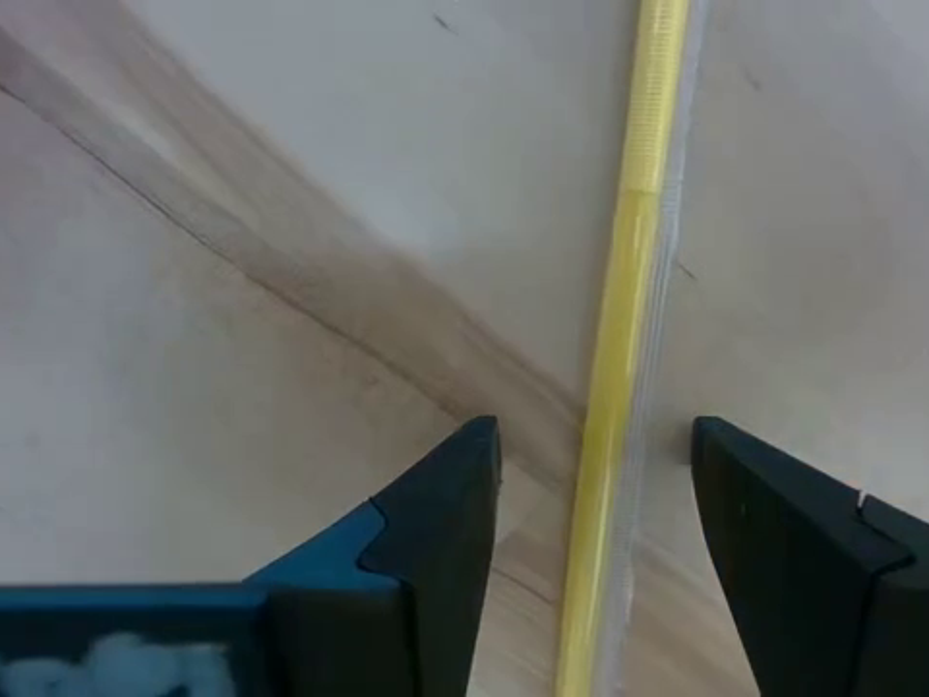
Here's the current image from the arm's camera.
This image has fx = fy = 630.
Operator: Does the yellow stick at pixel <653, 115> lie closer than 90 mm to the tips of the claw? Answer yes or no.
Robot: yes
